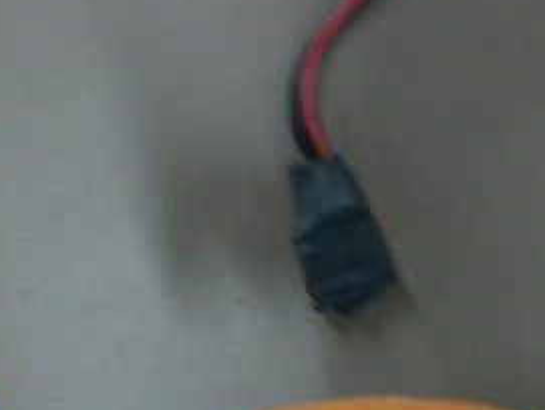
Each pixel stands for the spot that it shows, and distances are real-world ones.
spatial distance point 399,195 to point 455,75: 0.033 m
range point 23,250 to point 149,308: 0.035 m
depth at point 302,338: 0.239 m
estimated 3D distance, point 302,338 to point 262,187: 0.041 m
